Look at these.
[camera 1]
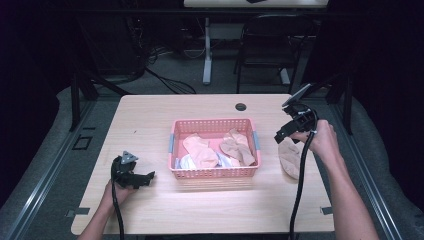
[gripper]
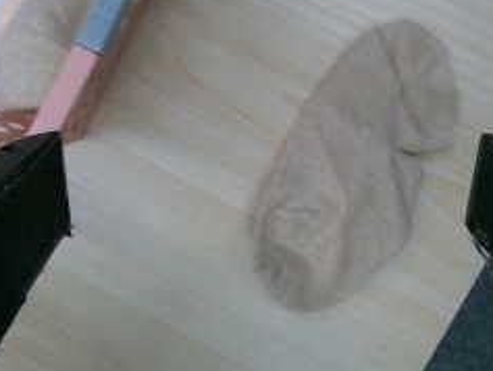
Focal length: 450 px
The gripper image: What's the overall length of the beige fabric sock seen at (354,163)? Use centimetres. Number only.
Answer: 17.7
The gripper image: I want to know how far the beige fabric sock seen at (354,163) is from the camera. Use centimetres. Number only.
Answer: 25.5
